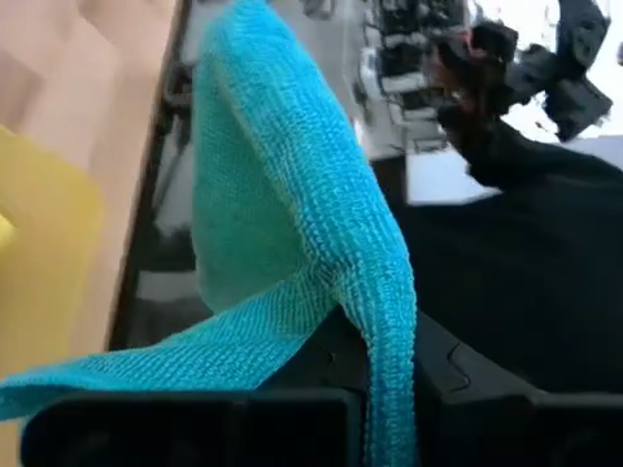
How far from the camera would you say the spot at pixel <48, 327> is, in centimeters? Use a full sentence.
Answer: The z-distance from the camera to the spot at pixel <48, 327> is 29.1 centimeters.
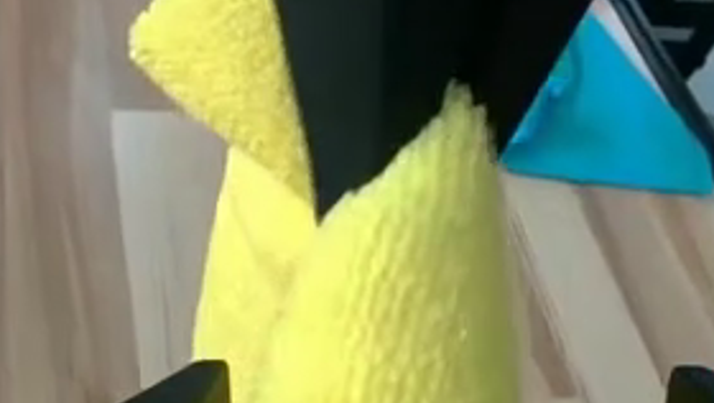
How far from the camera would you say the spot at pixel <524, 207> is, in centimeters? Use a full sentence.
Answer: The z-distance from the camera to the spot at pixel <524, 207> is 40.5 centimeters.
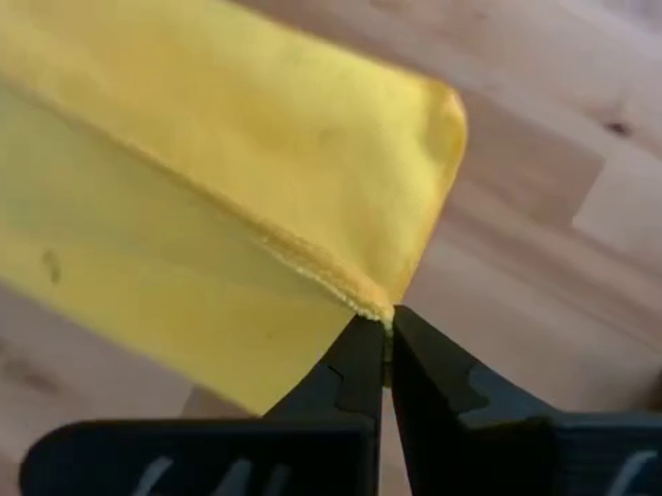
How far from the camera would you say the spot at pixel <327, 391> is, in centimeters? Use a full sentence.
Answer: The z-distance from the camera to the spot at pixel <327, 391> is 6.5 centimeters.
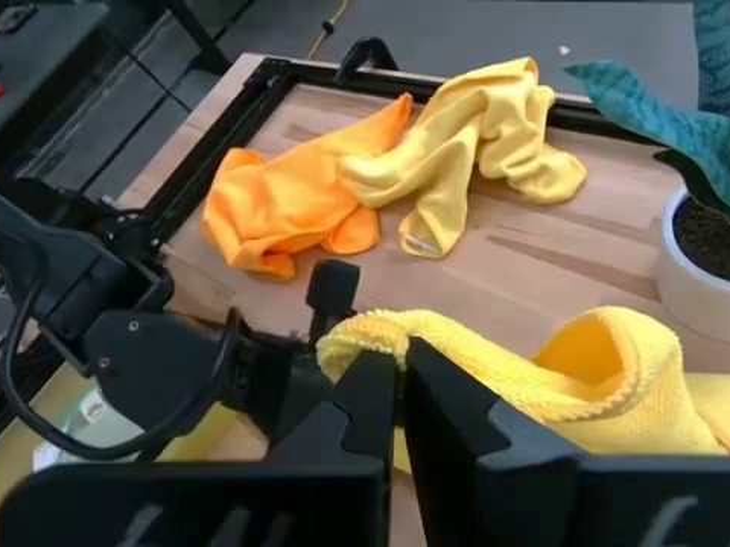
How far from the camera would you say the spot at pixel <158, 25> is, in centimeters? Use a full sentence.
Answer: The z-distance from the camera to the spot at pixel <158, 25> is 305.8 centimeters.
